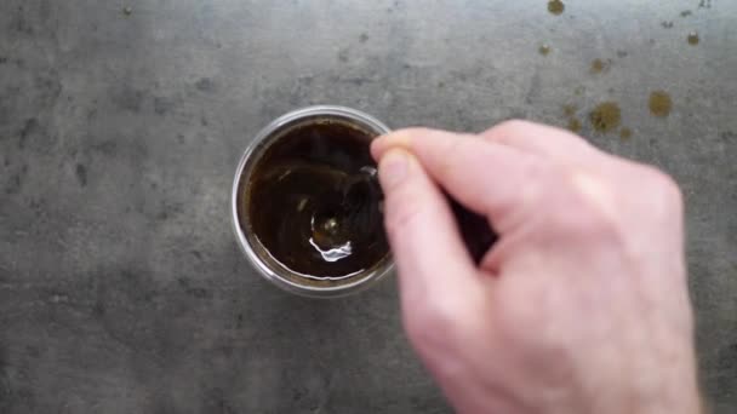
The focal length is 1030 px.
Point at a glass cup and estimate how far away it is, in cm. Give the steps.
Location: (246, 222)
Opposite edges: (295, 110), (302, 294)
Apparent span = √((302 - 295)² + (294 - 110)²) = 184 px
Real span ≈ 8.0 cm
Depth = focal length × real span / apparent span = 1030 × 8.0 / 184 = 44.8 cm
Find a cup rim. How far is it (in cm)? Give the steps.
Location: (245, 239)
Opposite edges: (301, 108), (303, 294)
Apparent span = √((303 - 301)² + (294 - 108)²) = 186 px
Real span ≈ 8.0 cm
Depth = focal length × real span / apparent span = 1030 × 8.0 / 186 = 44.3 cm
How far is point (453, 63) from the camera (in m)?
0.494
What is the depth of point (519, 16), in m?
0.497
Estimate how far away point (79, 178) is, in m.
0.488
